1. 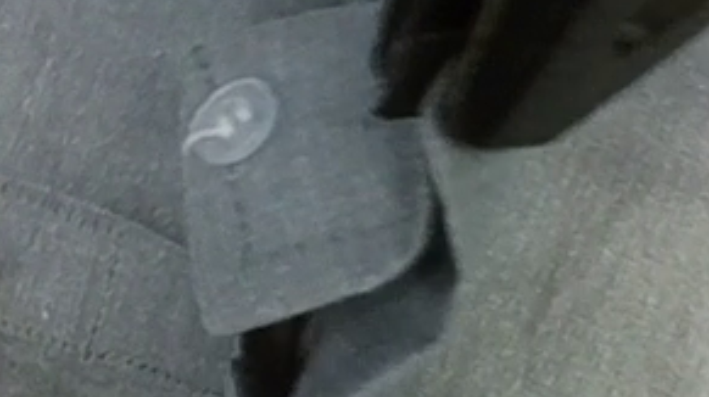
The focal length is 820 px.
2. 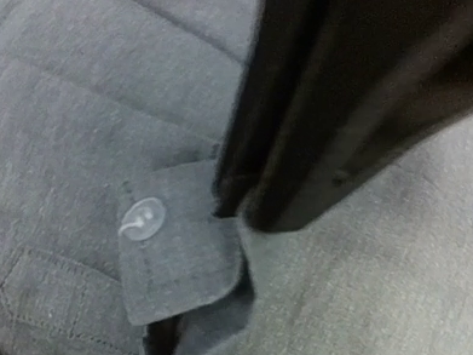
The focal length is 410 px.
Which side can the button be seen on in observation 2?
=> left
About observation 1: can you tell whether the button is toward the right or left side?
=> left
